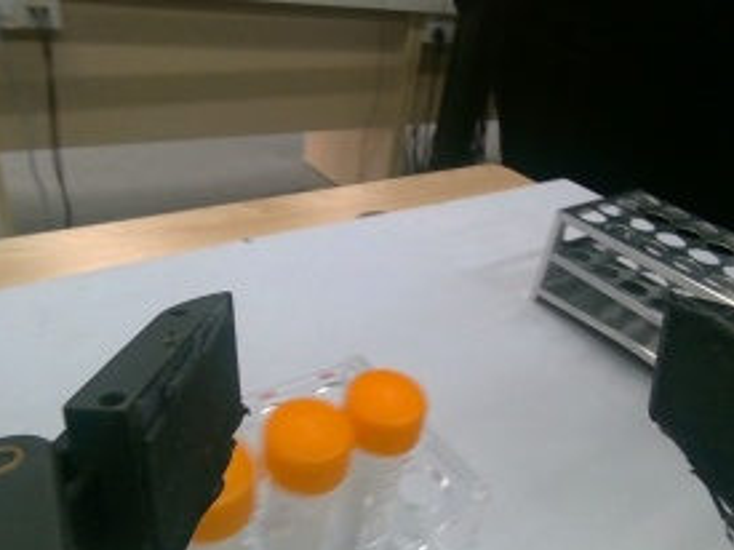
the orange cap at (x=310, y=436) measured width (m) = 0.02
